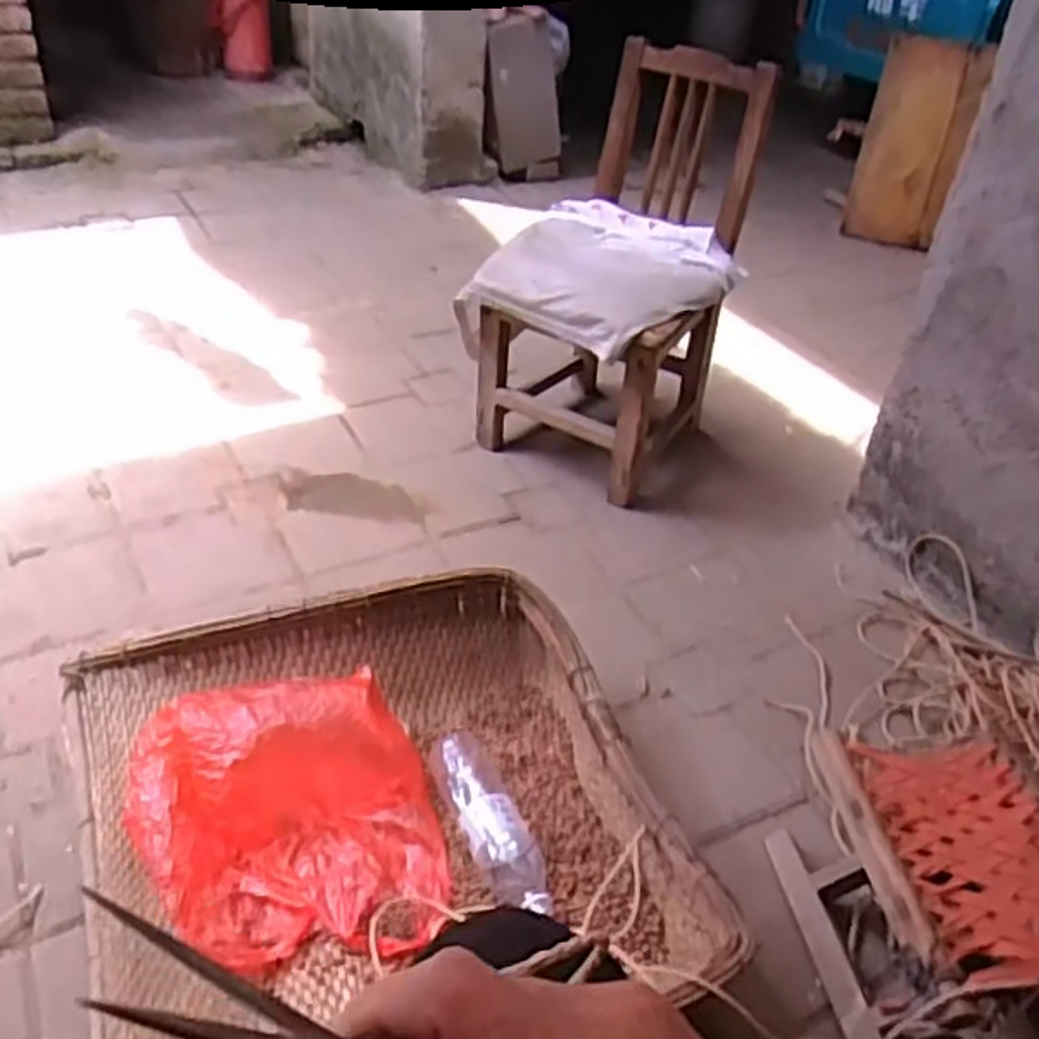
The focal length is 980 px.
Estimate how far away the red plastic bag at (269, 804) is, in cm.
97.5
